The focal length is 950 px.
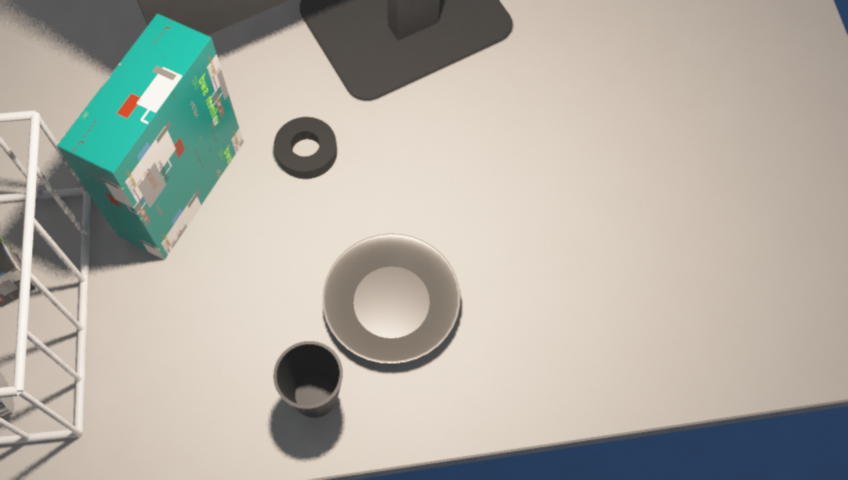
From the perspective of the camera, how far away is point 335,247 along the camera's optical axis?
102.1cm

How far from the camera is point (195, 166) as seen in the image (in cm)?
98.1

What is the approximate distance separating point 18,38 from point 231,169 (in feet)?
1.041

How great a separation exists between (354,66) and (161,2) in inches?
10.37

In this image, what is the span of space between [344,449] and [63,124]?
49.5 centimetres

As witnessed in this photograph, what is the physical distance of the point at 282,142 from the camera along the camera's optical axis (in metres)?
1.051

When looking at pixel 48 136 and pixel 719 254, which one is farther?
pixel 719 254

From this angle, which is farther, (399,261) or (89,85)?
(89,85)

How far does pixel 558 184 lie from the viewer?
1057 mm

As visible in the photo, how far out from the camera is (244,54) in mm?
1119

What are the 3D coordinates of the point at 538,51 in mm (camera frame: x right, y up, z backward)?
(137, 225, -1129)

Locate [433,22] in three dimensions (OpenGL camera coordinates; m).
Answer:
(0.011, 0.259, -1.125)

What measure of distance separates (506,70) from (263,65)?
0.940 ft

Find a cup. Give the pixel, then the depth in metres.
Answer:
(309, 378), 0.958 metres

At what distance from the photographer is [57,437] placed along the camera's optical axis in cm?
92.5

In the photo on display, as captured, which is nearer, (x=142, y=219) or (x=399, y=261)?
(x=142, y=219)

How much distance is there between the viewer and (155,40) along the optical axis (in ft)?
2.910

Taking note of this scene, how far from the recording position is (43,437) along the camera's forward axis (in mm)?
924
